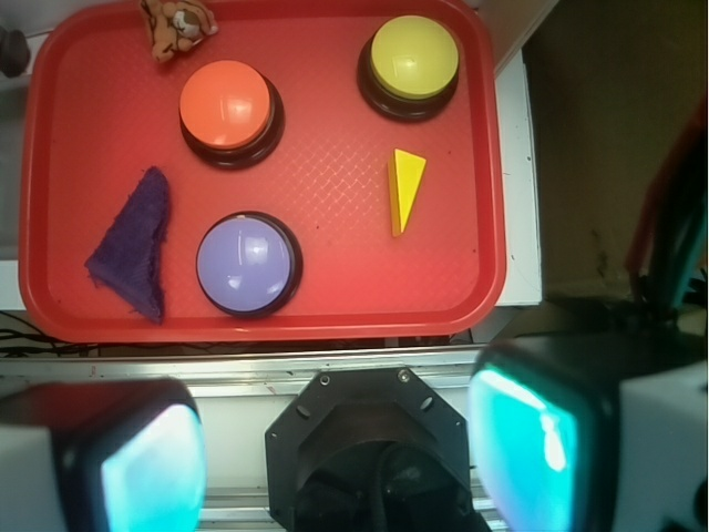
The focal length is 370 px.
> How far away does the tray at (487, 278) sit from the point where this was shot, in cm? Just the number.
30.2
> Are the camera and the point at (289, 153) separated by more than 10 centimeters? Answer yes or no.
yes
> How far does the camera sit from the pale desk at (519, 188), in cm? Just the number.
31.7
